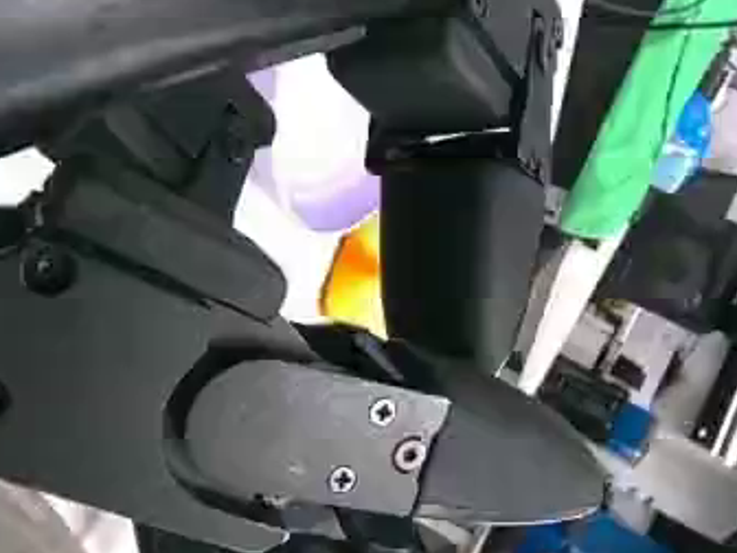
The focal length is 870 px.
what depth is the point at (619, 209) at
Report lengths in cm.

~92.8 centimeters

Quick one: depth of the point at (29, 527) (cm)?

~184.0 centimeters

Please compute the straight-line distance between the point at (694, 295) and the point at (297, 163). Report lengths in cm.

~189.2 centimeters

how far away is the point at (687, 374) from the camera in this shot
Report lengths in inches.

~203.6 inches

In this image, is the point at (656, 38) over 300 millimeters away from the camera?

Yep

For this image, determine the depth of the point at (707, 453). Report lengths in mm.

~4936 millimeters

